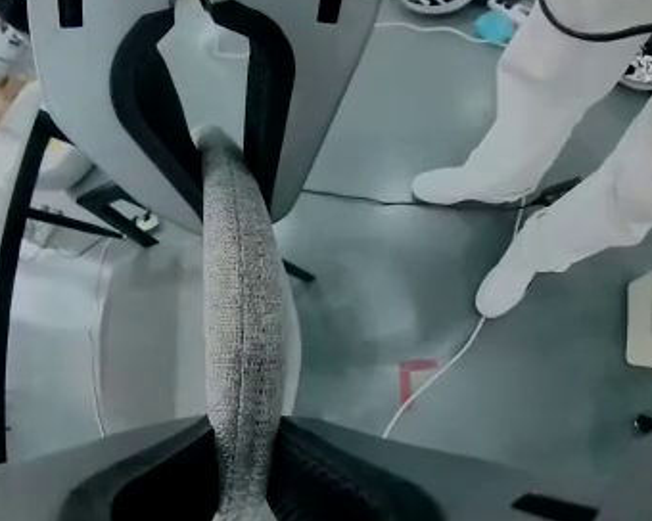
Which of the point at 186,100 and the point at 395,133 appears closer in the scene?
the point at 395,133

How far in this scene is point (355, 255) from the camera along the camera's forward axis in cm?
88.4

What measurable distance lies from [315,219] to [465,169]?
0.456m

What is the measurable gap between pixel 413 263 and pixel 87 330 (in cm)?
139.9

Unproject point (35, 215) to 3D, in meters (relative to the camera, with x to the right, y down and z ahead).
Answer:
(-0.967, -0.175, 0.663)

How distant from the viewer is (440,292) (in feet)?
2.687

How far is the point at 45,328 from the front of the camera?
1.089m

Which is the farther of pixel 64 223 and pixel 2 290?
pixel 64 223

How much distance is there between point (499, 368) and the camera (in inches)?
29.14

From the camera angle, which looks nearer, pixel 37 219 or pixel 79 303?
pixel 37 219

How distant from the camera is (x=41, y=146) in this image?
331 millimetres

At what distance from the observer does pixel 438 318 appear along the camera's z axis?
802 millimetres

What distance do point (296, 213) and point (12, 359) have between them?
6.632 ft

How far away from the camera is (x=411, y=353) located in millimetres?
789

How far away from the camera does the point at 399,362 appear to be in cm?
78.8

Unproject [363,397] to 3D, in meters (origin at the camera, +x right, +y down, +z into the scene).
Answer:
(0.116, 0.376, 0.776)

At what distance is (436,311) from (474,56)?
953 mm
